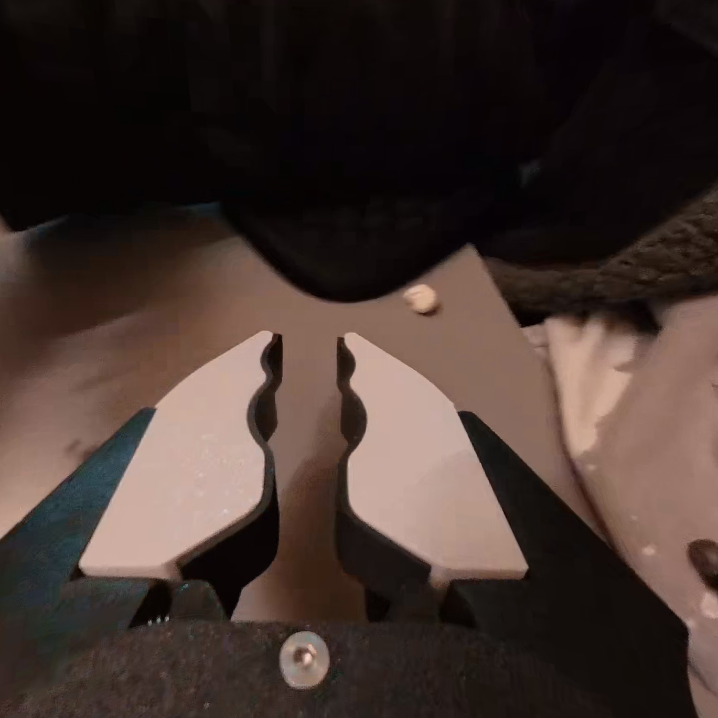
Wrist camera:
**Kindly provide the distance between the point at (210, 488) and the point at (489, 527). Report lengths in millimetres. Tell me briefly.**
It comes to 48 millimeters.

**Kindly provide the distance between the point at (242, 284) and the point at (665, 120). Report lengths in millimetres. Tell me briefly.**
It comes to 182 millimeters.

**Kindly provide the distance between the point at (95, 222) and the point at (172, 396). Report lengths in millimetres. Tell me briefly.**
It comes to 174 millimeters.

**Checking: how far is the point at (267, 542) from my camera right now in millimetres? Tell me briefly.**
Roughly 73 millimeters.

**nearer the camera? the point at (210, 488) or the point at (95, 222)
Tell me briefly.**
The point at (210, 488) is closer.

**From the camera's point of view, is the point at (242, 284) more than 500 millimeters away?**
No.

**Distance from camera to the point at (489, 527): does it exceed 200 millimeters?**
No.

